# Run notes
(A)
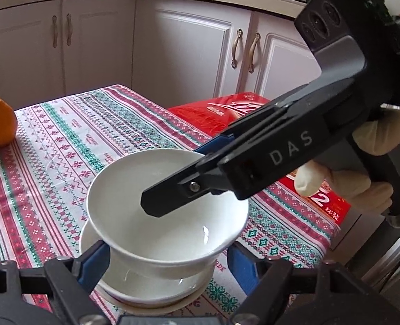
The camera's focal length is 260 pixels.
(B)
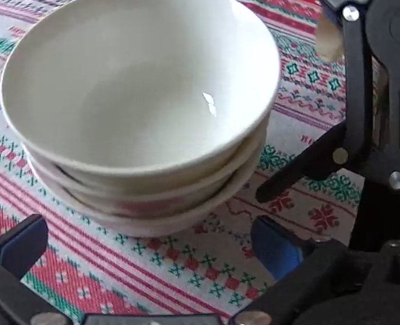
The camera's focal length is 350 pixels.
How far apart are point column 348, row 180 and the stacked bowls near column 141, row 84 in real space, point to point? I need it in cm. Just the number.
13.5
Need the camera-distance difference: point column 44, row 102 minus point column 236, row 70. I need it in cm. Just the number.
-2.0
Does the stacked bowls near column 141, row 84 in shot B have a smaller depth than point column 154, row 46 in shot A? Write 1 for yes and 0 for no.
1
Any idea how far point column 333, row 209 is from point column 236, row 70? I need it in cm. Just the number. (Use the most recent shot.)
9.8
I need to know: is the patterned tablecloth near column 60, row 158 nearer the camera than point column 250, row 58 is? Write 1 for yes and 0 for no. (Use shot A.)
1
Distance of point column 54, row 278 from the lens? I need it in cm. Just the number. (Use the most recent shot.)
15.9
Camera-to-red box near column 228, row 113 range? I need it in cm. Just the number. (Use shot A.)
59.6
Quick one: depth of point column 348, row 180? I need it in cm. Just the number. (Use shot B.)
20.2
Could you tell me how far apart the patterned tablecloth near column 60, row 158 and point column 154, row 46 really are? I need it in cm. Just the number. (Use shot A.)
90.7
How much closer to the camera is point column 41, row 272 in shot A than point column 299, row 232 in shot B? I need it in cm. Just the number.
10.0
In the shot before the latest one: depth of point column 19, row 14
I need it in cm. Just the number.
68.7
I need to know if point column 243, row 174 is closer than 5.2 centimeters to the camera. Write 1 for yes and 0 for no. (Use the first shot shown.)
0
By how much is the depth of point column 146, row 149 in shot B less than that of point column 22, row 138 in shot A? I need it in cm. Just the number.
22.7
